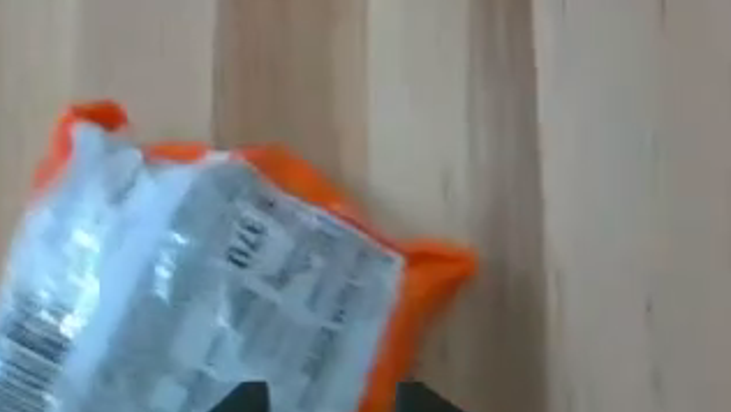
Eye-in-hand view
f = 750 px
Prompt: Is the surface at <549, 144> more remote from the camera than the surface at <288, 258>?
(1) Yes (2) No
Response: 1

Prompt: Checking: how far is the orange Maruchan packet seen at <151, 327> from my camera right now?
(1) 5.9 in (2) 3.4 in (3) 1.9 in
Response: 1

Prompt: How far away does the surface at <130, 352> sit from the point where this was shot?
(1) 5.9 in (2) 2.9 in
Response: 1

Prompt: Is the distance from the camera to the surface at <281, 38> smaller than the distance from the camera to the surface at <52, 209>?
(1) No (2) Yes
Response: 1

Prompt: More than 5 in between the camera and the surface at <301, 239>?
(1) No (2) Yes
Response: 2

Prompt: depth of the surface at <86, 223>
(1) 27.8 in (2) 57.3 in (3) 13.5 in (4) 6.5 in
Response: 4

